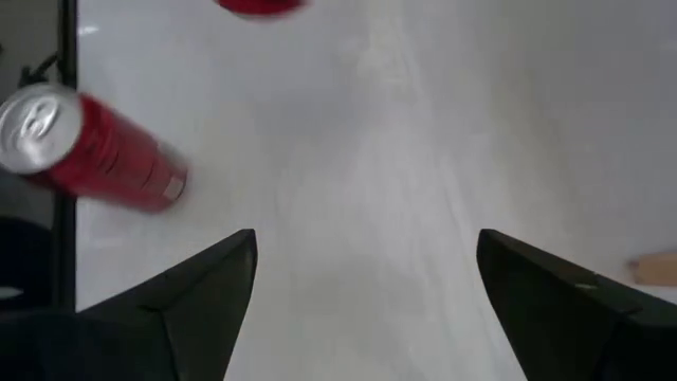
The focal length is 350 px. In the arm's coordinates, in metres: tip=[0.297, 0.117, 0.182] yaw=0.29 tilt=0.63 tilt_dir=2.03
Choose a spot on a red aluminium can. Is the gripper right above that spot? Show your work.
Red aluminium can: pixel (96, 153)
Going straight down, the gripper lands at: (378, 269)
Error right in the picture ≈ -0.166 m
Error up in the picture ≈ 0.063 m
Picture right, in the arm's axes = (cos(yaw), sin(yaw)) = (cos(0.29), sin(0.29)) = (0.958, 0.286)
Picture up, in the arm's axes = (-sin(yaw), cos(yaw)) = (-0.286, 0.958)
Move = error right × picture right + error up × picture up = -0.166 × (0.958, 0.286) + 0.063 × (-0.286, 0.958) = (-0.177, 0.013) m
Target = tip + move = (0.297, 0.117) + (-0.177, 0.013) = (0.120, 0.130) m
Length of the move = √((-0.177)² + 0.013²) = 0.177 m
Lined up (within 0.02 m)? 0.177 ≥ 0.02, so no
